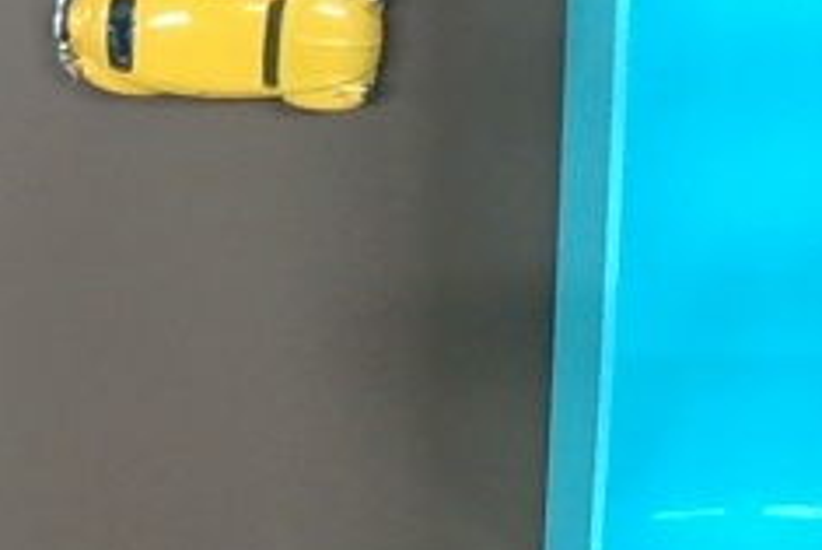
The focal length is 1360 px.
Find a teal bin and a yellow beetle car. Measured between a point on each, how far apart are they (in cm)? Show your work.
Teal bin: at (585, 243), depth ≈ 42.7 cm
Yellow beetle car: at (225, 33), depth ≈ 44.2 cm
Difference across the image ≈ 13.2 cm
Depth difference = 44.2 - 42.7 = 1.5 cm
Distance = sqrt(difference across the image^2 + depth difference^2) = sqrt(13.2^2 + 1.5^2) = 13.3 cm
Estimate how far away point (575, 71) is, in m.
0.450
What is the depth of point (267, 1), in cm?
44.1
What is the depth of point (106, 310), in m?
0.498
